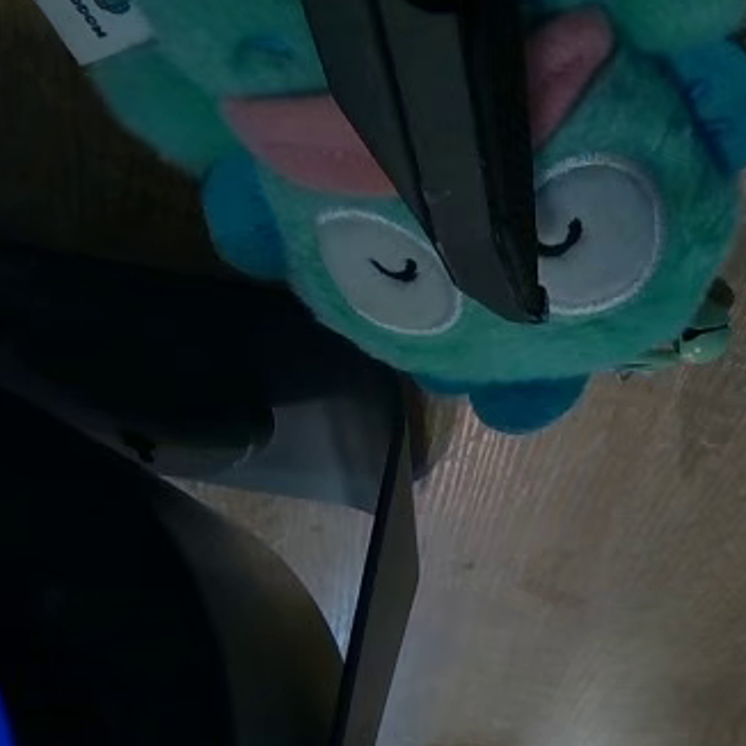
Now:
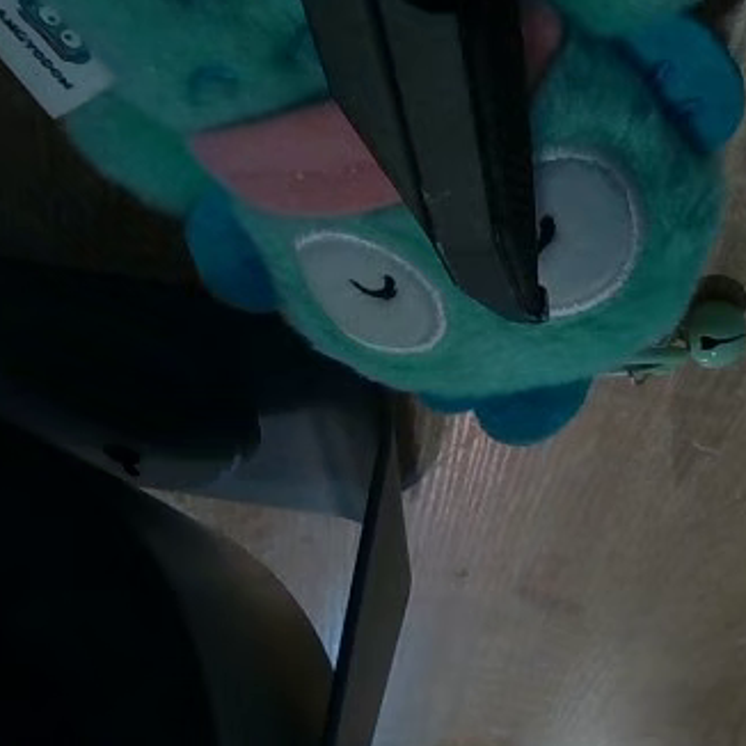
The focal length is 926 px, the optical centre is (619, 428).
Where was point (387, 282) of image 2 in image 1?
[409, 265]
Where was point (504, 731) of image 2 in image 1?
[506, 723]
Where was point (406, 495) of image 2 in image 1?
[416, 486]
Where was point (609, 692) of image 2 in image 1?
[611, 686]
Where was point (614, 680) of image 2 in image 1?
[616, 675]
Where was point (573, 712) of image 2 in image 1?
[574, 706]
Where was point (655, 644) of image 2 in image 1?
[658, 639]
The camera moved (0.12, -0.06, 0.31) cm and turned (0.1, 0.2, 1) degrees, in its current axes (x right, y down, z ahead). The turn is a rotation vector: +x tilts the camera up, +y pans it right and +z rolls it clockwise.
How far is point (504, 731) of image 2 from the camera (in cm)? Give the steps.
Same point in image 1: (506, 723)
Lens distortion: small
Corrected for the turn = (506, 723) rotated by (-0.1, -0.2, -1) degrees = (508, 727)
Parallax in x = 508 - 504 = 4 px, too small to triangulate
Estimated depth ≈ 38.3 cm
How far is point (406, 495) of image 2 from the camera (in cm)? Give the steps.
Same point in image 1: (416, 486)
Lens distortion: small
Corrected for the turn = (416, 486) rotated by (-0.1, -0.2, -1) degrees = (414, 491)
Parallax in x = 414 - 406 = 8 px, too small to triangulate
Estimated depth ≈ 24.1 cm
